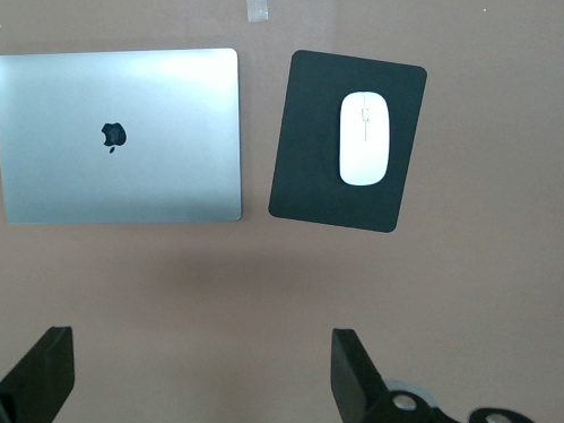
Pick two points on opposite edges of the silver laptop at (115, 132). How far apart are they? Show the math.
Real size ≈ 20.9 cm
Edge pixels: (113, 52), (118, 222)
Size in the image = √((118 - 113)² + (222 - 52)²) = 170 px
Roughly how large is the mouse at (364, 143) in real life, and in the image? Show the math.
Real size ≈ 11.0 cm
Edge pixels: (364, 92), (364, 184)
Size in the image = 184 - 92 = 92 px
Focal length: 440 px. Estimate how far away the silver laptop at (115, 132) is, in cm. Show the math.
Distance = focal length · real size / size in the image = 440 · 20.9 / 170 = 54.1 cm
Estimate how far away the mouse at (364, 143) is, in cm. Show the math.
Distance = focal length · real size / size in the image = 440 · 11.0 / 92 = 52.6 cm
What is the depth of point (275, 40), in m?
0.521
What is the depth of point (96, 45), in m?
0.530
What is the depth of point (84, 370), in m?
0.602
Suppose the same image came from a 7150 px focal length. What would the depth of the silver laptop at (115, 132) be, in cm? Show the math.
Distance = focal length · real size / size in the image = 7150 · 20.9 / 170 = 879.0 cm
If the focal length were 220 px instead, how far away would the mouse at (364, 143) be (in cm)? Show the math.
Distance = focal length · real size / size in the image = 220 · 11.0 / 92 = 26.3 cm
